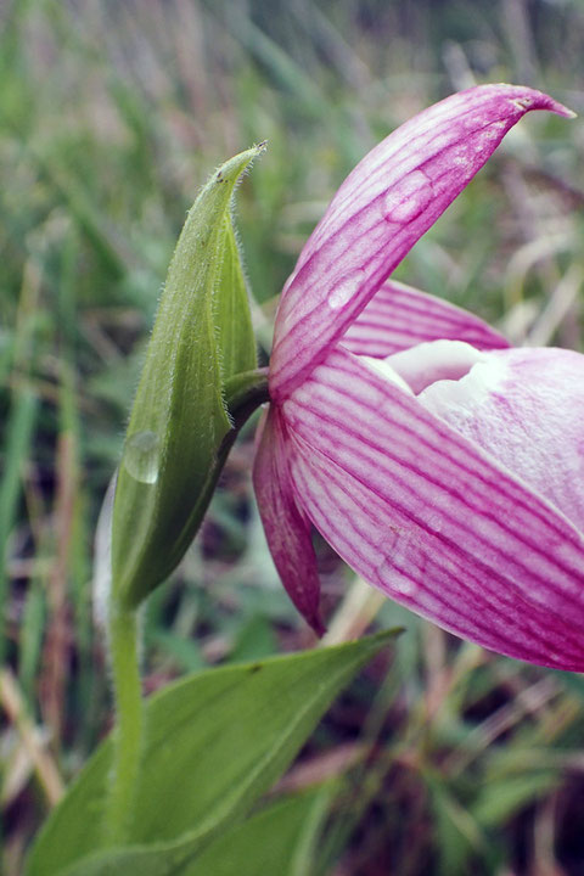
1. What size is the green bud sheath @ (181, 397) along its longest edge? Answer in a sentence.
The physical length of the green bud sheath @ (181, 397) comes to roughly 0.055 m.
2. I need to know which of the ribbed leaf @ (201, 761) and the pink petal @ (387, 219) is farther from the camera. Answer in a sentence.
Of the two, the ribbed leaf @ (201, 761) and the pink petal @ (387, 219), the farther is the ribbed leaf.
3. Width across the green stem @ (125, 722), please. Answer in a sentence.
The physical width of the green stem @ (125, 722) comes out to 0.003 m.
